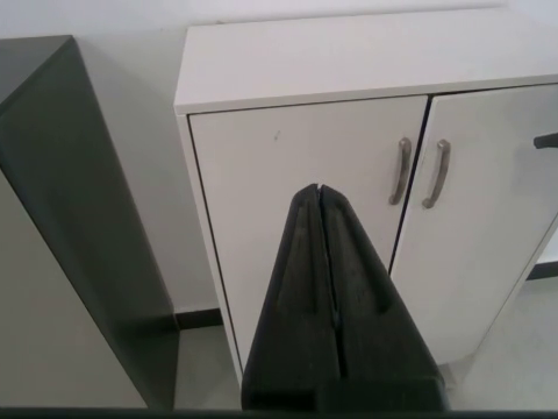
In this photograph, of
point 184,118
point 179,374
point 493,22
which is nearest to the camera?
point 184,118

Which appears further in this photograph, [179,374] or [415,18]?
[179,374]

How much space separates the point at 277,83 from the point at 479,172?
328 millimetres

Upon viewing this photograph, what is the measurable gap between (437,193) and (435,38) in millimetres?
233

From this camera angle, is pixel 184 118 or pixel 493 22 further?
pixel 493 22

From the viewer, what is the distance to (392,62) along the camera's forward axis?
0.503 metres

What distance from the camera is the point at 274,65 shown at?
1.634ft

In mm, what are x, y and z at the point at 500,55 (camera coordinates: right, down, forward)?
(307, -213, 519)

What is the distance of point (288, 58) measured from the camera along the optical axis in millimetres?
514

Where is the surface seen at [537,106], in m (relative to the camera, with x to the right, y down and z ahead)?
(0.344, -0.137, 0.497)

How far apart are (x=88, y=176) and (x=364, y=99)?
43.0cm

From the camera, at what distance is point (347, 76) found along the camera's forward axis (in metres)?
0.473

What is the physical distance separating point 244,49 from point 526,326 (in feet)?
3.634

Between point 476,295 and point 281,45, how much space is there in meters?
0.626

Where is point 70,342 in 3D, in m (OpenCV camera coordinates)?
(-0.341, 0.218, 0.625)

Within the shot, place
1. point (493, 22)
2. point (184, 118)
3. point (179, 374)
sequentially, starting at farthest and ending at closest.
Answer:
1. point (179, 374)
2. point (493, 22)
3. point (184, 118)

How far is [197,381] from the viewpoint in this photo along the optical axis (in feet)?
3.194

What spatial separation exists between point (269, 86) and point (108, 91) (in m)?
0.364

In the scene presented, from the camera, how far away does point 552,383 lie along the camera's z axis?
0.978m

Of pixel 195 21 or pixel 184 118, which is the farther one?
pixel 195 21

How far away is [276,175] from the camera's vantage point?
0.486 metres

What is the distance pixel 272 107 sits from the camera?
44.2cm

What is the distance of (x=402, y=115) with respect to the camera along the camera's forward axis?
474 millimetres
